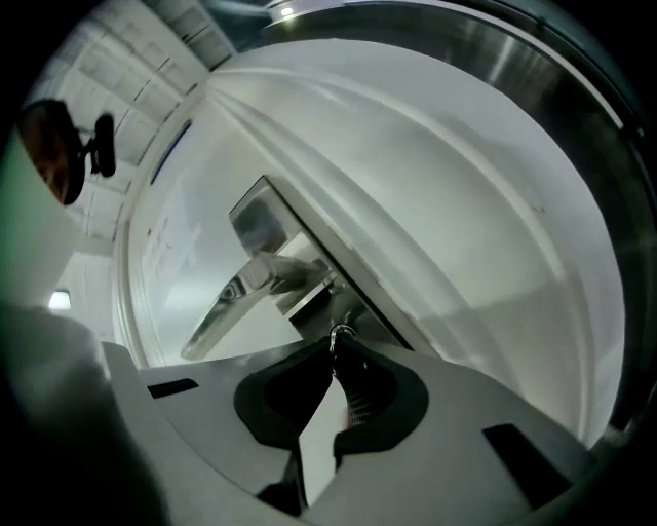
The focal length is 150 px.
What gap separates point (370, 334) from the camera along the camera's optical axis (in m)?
0.12

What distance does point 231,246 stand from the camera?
7.12 inches

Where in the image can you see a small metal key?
[335, 335]

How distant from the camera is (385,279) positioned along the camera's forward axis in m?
0.10

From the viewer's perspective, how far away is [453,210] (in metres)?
0.08

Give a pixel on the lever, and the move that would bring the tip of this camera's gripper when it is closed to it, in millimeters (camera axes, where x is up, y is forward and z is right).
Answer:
[245,294], offset (33, -22, -45)

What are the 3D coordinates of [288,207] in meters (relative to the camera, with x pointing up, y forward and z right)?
(0.057, 0.157, -0.046)

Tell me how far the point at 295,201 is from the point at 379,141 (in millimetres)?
99

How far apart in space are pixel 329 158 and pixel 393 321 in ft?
0.46

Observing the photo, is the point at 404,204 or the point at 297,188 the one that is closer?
the point at 404,204

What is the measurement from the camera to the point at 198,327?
90 millimetres

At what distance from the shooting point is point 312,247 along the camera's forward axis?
5.31 inches

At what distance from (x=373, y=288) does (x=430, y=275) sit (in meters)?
0.05

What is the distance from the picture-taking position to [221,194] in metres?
0.20

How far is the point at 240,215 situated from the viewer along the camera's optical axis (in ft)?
0.56

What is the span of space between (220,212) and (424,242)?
0.25m

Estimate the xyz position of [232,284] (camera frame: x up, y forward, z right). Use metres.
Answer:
(-0.014, 0.083, -0.060)

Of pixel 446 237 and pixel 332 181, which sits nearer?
pixel 446 237

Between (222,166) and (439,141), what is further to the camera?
(222,166)
